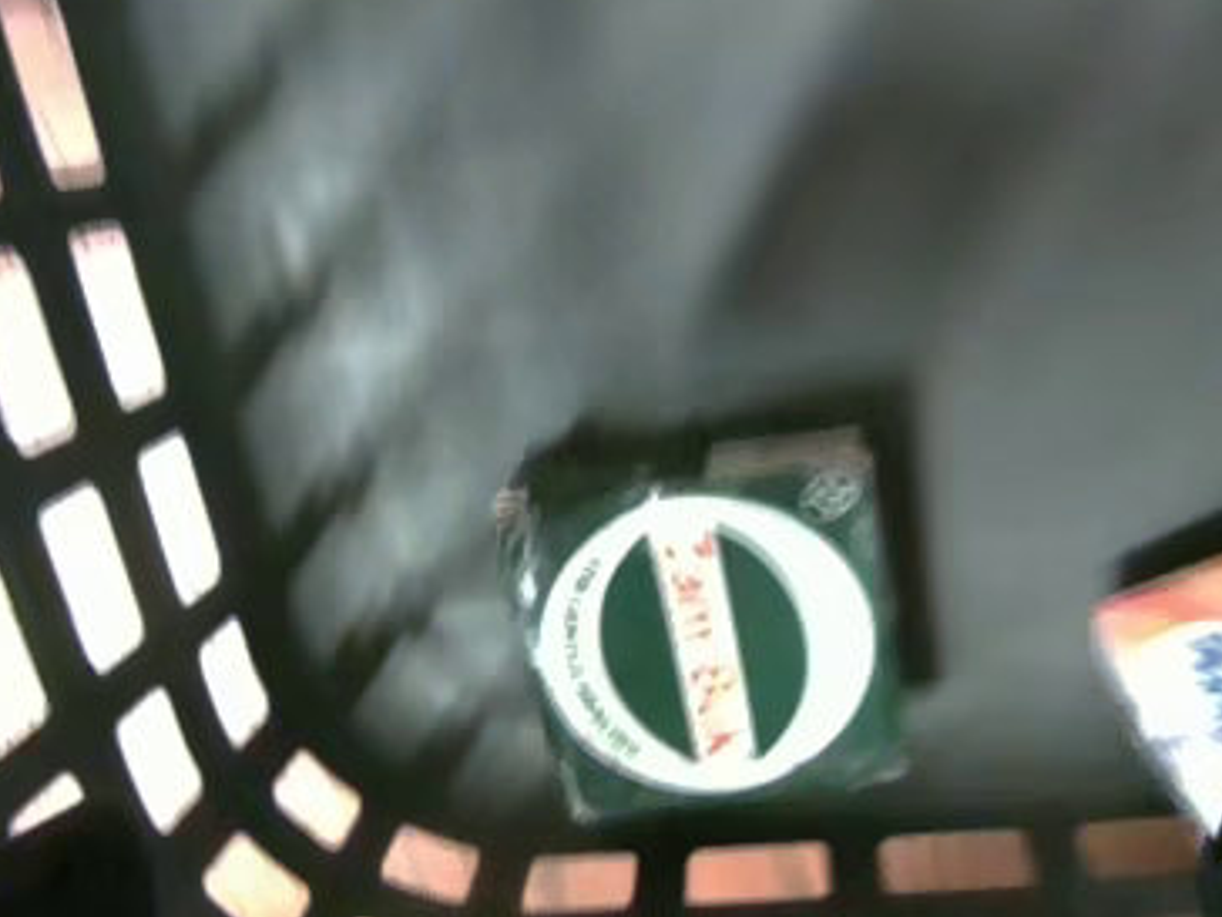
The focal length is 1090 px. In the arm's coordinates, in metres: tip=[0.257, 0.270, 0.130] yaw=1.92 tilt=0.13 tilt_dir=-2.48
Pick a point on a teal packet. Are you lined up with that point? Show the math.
Teal packet: at (699, 576)
Spot straight below the gripper: (684, 513)
Gap right in the picture ≈ 0.003 m
Gap up in the picture ≈ -0.011 m
Picture right, in the arm's axes = (cos(yaw), sin(yaw)) = (cos(1.92), sin(1.92)) = (-0.342, 0.940)
Picture up, in the arm's axes = (-sin(yaw), cos(yaw)) = (-0.940, -0.342)
Move = gap right × picture right + gap up × picture up = 0.003 × (-0.342, 0.940) + (-0.011) × (-0.940, -0.342) = (0.009, 0.007) m
Target = tip + move = (0.257, 0.270) + (0.009, 0.007) = (0.266, 0.277) m
Length of the move = √(0.009² + 0.007²) = 0.011 m
Lined up (within 0.02 m)? 0.011 < 0.02, so yes
